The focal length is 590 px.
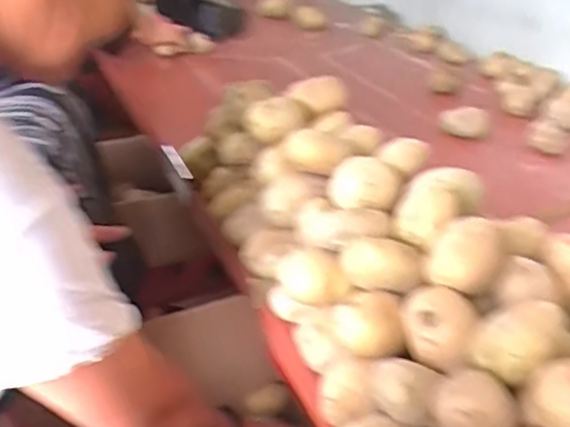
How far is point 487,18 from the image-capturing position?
1255mm

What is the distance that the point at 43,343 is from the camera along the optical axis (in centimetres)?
40.8

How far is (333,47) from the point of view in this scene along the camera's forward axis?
1342 millimetres

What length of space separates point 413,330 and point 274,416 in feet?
1.735

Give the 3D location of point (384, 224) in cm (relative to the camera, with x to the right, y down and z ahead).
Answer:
(8.4, 0.9, 50.0)

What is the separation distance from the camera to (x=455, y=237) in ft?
1.529

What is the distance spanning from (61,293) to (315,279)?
0.207 metres

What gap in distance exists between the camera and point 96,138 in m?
1.322

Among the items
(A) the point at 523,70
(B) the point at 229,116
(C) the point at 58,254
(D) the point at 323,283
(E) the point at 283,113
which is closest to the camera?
(C) the point at 58,254

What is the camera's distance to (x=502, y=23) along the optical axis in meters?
1.250

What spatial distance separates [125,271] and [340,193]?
0.929ft

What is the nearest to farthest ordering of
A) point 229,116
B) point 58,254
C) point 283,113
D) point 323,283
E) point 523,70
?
point 58,254 → point 323,283 → point 283,113 → point 229,116 → point 523,70

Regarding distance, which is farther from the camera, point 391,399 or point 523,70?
point 523,70

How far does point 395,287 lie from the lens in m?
0.459

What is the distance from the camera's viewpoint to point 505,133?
0.934 metres

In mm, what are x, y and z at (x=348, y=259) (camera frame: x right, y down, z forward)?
(52, 37, 479)

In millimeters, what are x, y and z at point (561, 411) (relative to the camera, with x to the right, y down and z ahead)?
(163, 117, 347)

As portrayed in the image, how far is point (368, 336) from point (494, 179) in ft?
1.418

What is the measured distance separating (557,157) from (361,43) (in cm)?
67.1

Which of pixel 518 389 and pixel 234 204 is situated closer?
pixel 518 389

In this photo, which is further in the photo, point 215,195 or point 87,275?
point 215,195

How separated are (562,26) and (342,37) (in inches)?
18.92

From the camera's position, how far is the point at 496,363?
389 millimetres
